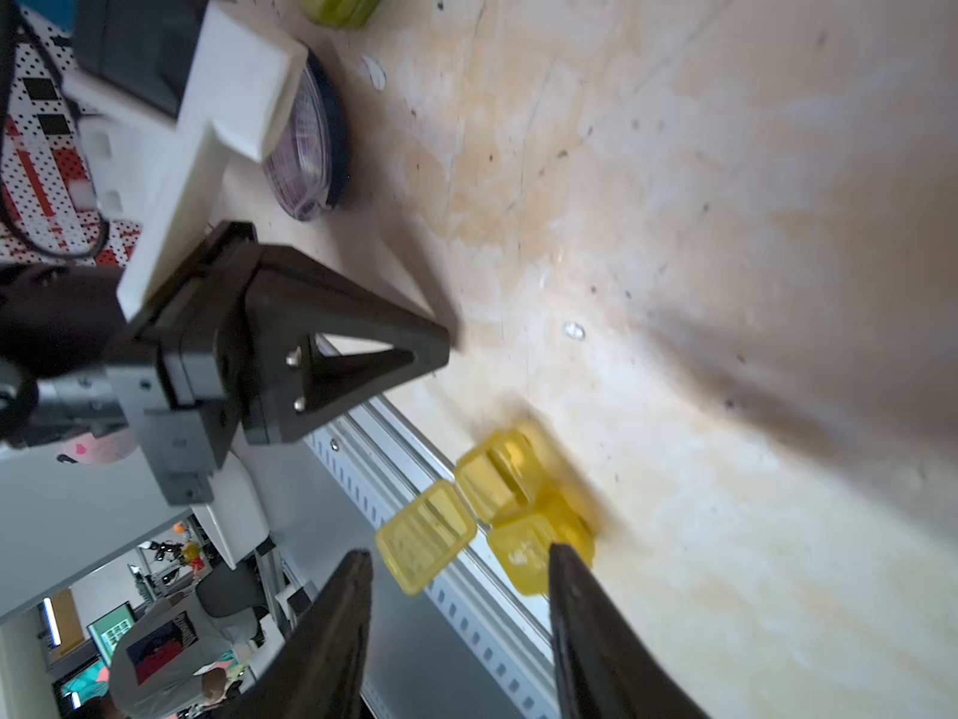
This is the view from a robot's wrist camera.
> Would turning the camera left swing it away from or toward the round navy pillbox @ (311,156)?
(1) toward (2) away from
(1)
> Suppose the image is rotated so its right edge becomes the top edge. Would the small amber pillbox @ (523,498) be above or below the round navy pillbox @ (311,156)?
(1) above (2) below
(1)
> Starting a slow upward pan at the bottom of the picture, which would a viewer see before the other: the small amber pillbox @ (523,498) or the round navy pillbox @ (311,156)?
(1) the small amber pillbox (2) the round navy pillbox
(1)
